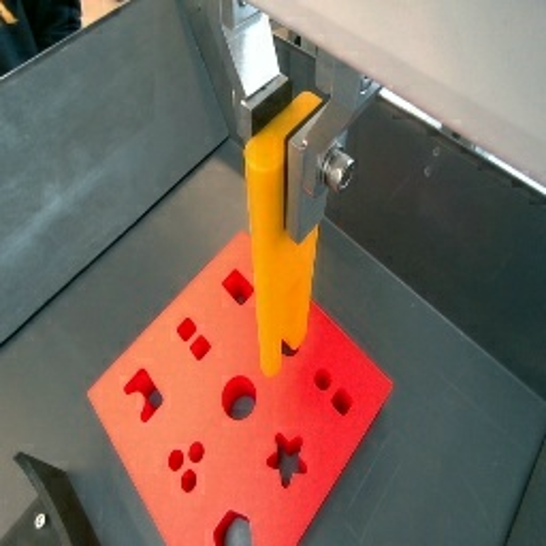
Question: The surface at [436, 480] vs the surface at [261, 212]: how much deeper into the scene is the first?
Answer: about 20.6 centimetres

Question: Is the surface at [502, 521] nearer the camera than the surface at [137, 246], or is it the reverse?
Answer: the surface at [502, 521]

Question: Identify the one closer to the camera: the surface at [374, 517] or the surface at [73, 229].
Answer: the surface at [374, 517]

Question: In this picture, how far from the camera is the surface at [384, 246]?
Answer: about 44.9 centimetres

